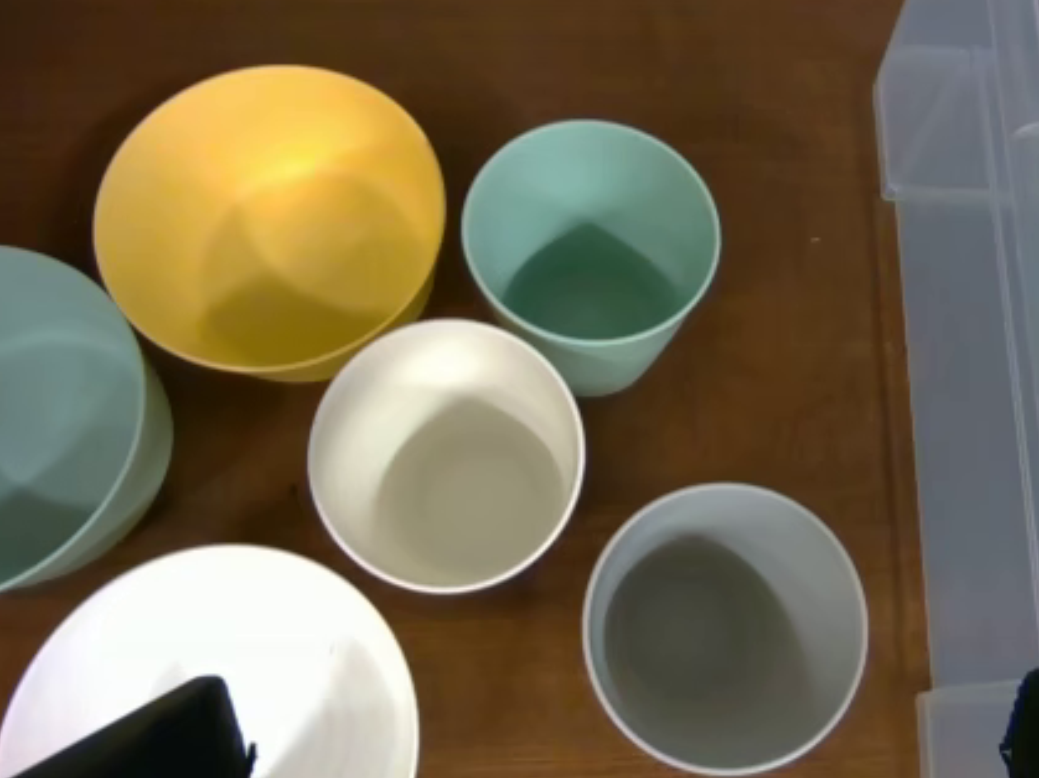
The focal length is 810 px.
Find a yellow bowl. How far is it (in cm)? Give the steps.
Position in the image: (271, 196)
Endpoints: (240, 370), (298, 68)
Size in the image = √((298 - 240)² + (370 - 68)²) = 308 px
Real size ≈ 11.5 cm
Depth = focal length · real size / size in the image = 810 · 11.5 / 308 = 30.2 cm
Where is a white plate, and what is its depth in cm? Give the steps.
Position in the image: (239, 613)
Endpoints: (55, 633), (413, 777)
Size in the image = √((413 - 55)² + (777 - 633)²) = 386 px
Real size ≈ 11.6 cm
Depth = focal length · real size / size in the image = 810 · 11.6 / 386 = 24.3 cm
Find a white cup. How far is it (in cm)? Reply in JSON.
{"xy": [447, 427], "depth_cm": 29.4}
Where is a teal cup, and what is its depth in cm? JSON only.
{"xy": [1, 395], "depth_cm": 29.9}
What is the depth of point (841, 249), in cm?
34.3
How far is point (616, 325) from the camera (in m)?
0.32
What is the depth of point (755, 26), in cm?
37.3
